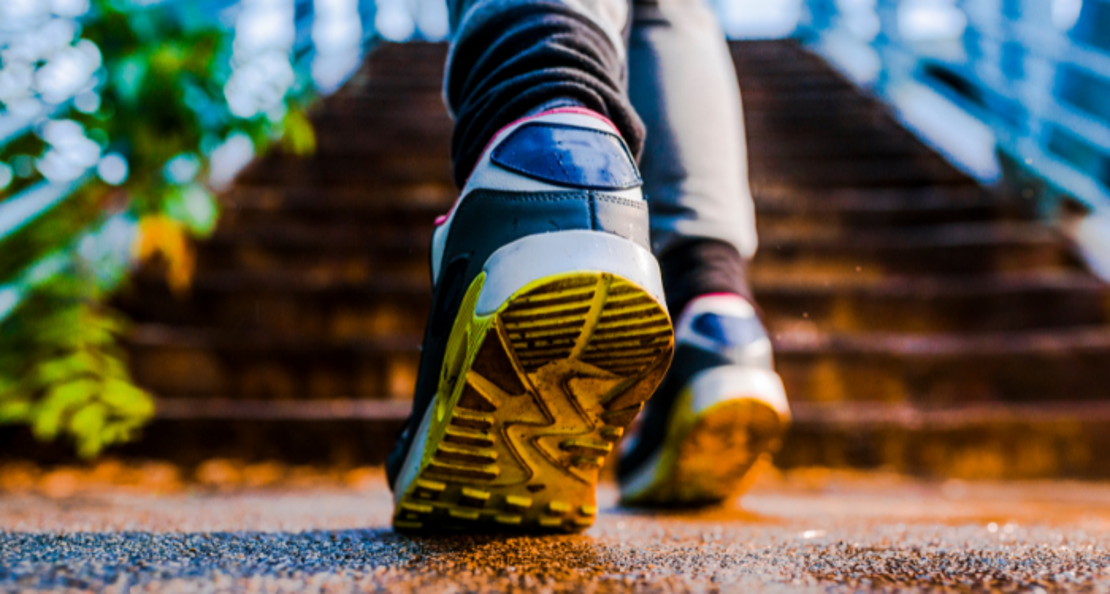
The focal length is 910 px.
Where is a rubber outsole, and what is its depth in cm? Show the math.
Location: (536, 406)
Opposite edges: (435, 529), (631, 282)
Size in pixels = sqrt((631 - 435)^2 + (529 - 282)^2) = 315 px
Physical size ≈ 14.9 cm
Depth = focal length * physical size / size in pixels = 910 * 14.9 / 315 = 43.0 cm
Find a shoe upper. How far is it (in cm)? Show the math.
Location: (519, 208)
Opposite edges: (386, 468), (601, 119)
Size in pixels = sqrt((601 - 386)^2 + (468 - 119)^2) = 410 px
Physical size ≈ 19.5 cm
Depth = focal length * physical size / size in pixels = 910 * 19.5 / 410 = 43.3 cm
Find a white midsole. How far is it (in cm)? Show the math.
Location: (566, 260)
Opposite edges: (484, 270), (654, 257)
Size in pixels = sqrt((654 - 484)^2 + (270 - 257)^2) = 170 px
Physical size ≈ 7.6 cm
Depth = focal length * physical size / size in pixels = 910 * 7.6 / 170 = 40.7 cm
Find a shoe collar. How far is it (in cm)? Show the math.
Location: (514, 179)
Opposite edges: (432, 235), (603, 116)
Size in pixels = sqrt((603 - 432)^2 + (235 - 116)^2) = 208 px
Physical size ≈ 10.0 cm
Depth = focal length * physical size / size in pixels = 910 * 10.0 / 208 = 43.8 cm
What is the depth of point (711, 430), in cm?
61.2
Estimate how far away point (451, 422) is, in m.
0.43
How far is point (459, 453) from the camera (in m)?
0.44
